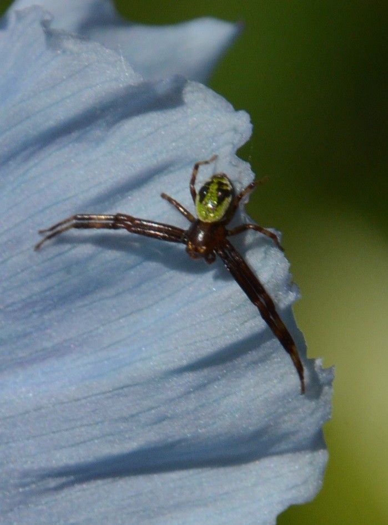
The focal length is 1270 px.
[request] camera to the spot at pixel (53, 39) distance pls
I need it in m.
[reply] 0.060
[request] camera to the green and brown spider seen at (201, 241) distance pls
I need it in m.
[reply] 0.067
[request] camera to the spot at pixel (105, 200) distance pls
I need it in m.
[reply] 0.061
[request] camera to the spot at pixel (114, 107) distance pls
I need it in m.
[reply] 0.061
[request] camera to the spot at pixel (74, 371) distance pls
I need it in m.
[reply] 0.061
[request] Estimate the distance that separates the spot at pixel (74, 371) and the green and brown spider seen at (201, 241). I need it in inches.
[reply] 0.4
